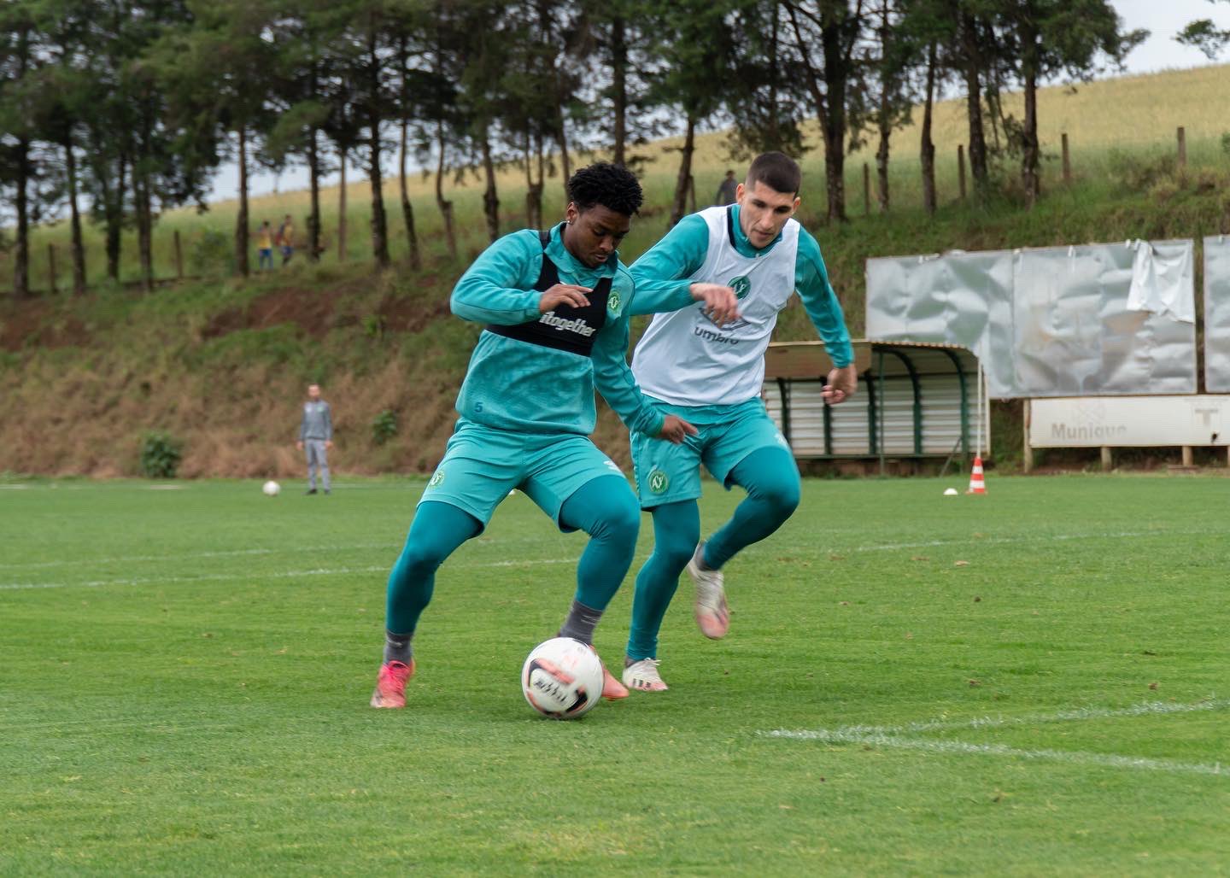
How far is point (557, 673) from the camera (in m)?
6.172
